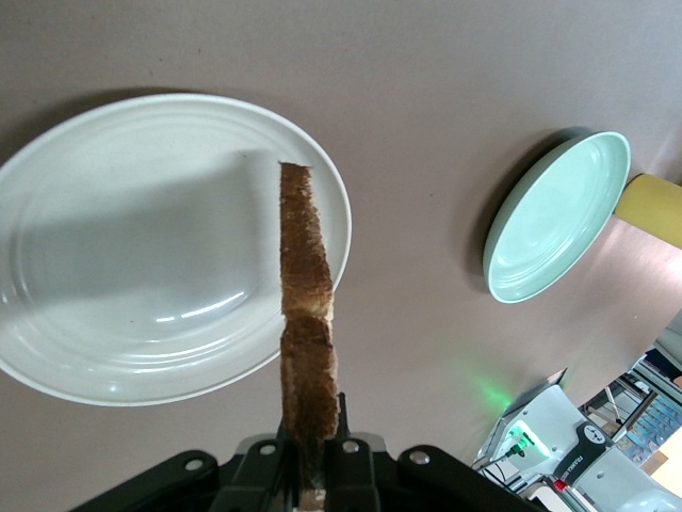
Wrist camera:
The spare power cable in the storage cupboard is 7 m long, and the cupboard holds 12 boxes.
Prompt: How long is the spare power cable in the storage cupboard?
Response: The spare power cable is 7 m long.

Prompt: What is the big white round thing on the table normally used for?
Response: Serving food.

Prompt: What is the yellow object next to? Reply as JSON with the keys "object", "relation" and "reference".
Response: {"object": "yellow object", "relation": "next to", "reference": "light green dish"}

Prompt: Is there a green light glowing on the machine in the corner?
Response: Yes, there is.

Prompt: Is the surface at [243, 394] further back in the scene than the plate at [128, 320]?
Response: yes

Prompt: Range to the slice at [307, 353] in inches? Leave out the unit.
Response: 5.0

